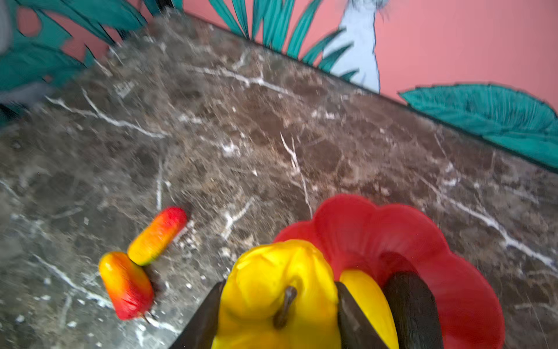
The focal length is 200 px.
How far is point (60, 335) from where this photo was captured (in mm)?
242

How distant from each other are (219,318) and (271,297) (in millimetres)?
23

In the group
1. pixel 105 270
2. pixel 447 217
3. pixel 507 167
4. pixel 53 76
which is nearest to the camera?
pixel 105 270

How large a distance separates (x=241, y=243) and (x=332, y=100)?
298 millimetres

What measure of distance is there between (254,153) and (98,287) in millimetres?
278

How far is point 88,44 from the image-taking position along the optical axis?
18.31 inches

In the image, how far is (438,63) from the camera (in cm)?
33.1

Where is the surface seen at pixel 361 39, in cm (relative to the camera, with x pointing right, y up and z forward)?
(15.9, 24.4, 36.7)

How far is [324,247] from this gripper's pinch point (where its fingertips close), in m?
0.18

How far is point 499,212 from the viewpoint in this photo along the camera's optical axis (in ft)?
0.96

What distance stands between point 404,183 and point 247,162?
0.841 ft

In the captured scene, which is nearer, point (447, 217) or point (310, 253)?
point (310, 253)

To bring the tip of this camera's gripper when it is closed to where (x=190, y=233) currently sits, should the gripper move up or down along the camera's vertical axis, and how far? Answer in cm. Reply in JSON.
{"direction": "down", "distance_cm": 2.5}

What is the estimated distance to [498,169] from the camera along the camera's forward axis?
32.1 centimetres

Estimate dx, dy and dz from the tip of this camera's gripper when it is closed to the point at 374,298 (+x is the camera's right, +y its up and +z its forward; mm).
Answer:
(107, -71, 118)

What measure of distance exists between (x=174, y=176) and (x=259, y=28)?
381mm

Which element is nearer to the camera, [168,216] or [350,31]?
[168,216]

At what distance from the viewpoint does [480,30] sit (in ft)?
0.91

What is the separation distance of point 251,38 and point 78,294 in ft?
1.86

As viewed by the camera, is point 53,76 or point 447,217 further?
point 53,76

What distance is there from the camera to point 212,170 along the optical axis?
328 mm

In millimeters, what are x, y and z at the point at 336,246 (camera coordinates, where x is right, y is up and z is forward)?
(81, -86, 268)

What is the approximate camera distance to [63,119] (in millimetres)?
376

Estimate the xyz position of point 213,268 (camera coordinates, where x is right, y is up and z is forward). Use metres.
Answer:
(-0.087, -0.115, 0.268)

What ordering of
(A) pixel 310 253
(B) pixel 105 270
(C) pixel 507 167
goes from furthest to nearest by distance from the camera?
(C) pixel 507 167
(B) pixel 105 270
(A) pixel 310 253

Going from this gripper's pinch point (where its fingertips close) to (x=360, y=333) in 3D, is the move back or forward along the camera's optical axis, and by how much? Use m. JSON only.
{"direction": "back", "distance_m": 0.033}

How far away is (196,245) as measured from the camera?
28.1 centimetres
